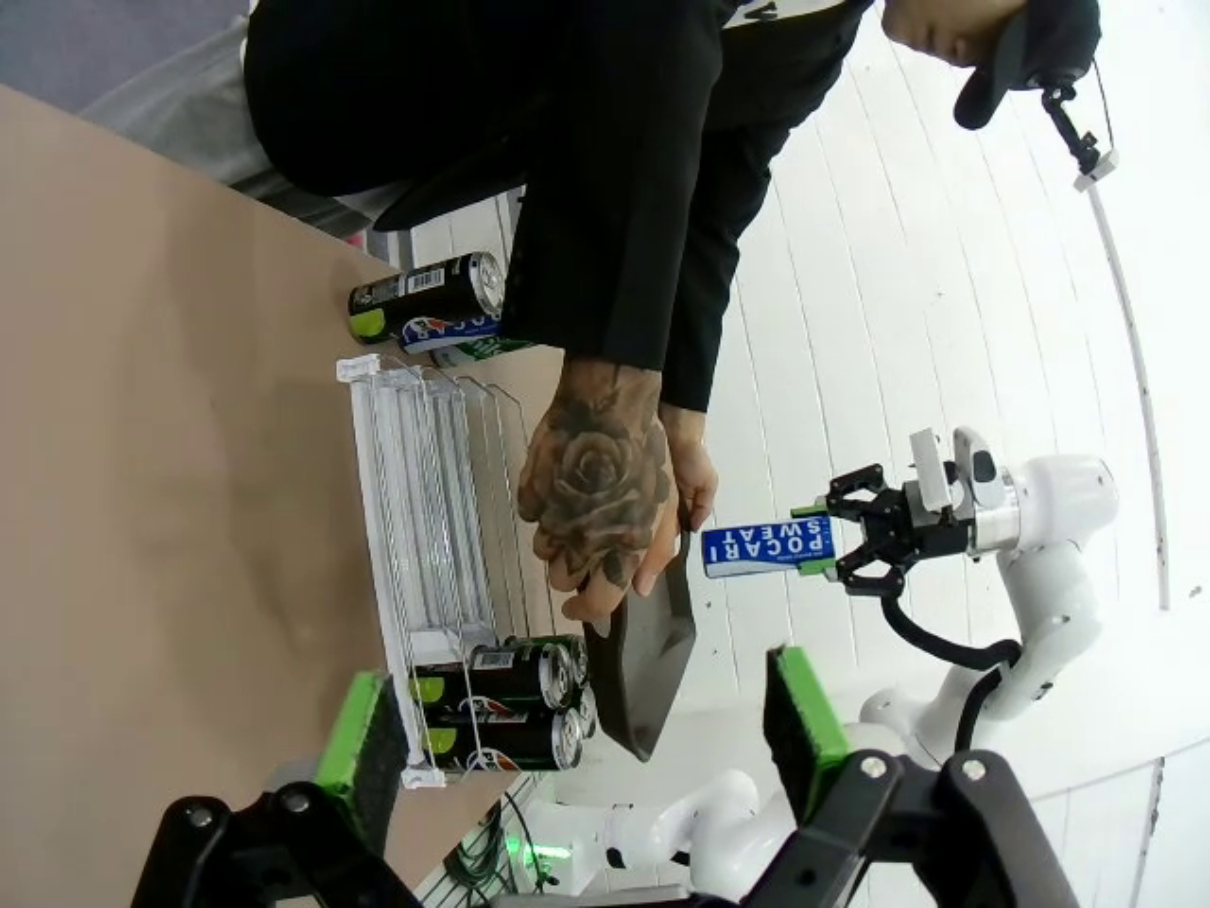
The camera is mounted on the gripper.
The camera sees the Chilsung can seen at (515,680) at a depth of 53 centimetres.
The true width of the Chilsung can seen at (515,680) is 5 centimetres.
